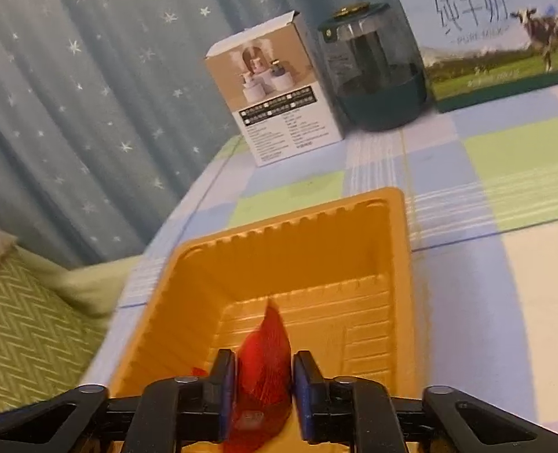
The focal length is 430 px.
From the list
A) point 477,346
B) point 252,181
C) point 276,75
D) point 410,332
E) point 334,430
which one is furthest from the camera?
point 252,181

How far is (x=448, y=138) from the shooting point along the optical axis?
1.603 feet

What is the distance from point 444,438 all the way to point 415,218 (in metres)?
0.347

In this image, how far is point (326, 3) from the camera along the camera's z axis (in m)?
0.747

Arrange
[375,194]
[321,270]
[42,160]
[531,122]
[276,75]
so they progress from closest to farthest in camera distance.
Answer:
[375,194]
[321,270]
[531,122]
[276,75]
[42,160]

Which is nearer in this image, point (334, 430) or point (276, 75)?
point (334, 430)

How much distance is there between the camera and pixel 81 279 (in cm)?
108.5

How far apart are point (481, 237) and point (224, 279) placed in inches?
9.26

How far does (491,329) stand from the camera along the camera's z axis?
0.269 m

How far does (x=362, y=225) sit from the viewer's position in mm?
347

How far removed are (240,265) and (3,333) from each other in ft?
2.728

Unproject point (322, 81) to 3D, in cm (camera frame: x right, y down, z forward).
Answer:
(6.1, -20.2, 58.0)

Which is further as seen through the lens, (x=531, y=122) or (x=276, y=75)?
(x=276, y=75)

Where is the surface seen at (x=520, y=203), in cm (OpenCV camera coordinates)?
(21.8, -2.4, 34.9)

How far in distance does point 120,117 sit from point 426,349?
0.839 m

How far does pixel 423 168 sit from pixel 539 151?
0.132 m

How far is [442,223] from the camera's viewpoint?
376mm

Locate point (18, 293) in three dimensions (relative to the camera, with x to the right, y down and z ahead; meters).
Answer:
(-0.663, 0.162, 0.956)

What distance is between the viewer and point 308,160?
601 millimetres

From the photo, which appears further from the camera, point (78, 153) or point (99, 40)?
point (78, 153)

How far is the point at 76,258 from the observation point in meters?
1.275

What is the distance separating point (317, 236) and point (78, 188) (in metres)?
0.937

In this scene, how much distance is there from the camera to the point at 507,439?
68mm
